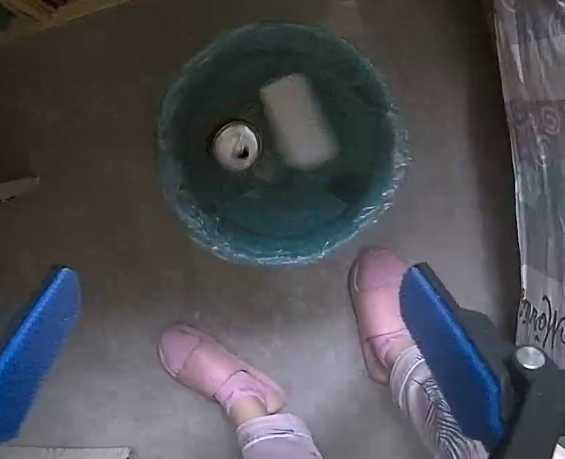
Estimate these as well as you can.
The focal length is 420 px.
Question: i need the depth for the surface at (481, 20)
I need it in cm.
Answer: approximately 64.5 centimetres

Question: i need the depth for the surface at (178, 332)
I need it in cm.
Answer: approximately 68.9 centimetres

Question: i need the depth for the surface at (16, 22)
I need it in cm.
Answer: approximately 54.2 centimetres

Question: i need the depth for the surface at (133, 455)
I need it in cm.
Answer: approximately 74.3 centimetres

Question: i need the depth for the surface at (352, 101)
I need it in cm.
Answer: approximately 45.0 centimetres

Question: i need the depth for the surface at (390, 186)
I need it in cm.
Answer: approximately 40.7 centimetres

